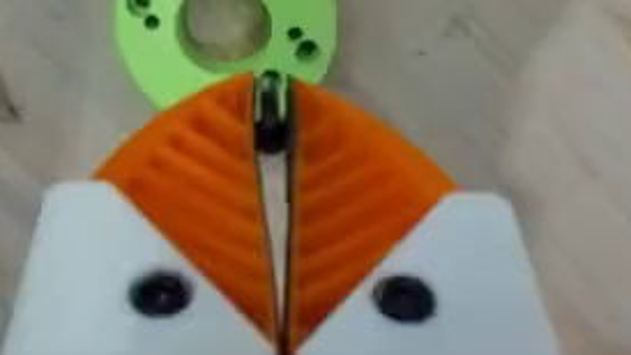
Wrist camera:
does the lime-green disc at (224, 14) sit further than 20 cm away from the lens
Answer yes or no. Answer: yes
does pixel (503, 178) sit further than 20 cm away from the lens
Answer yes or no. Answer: yes
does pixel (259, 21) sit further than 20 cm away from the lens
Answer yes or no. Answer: yes
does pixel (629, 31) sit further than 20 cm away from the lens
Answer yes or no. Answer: yes
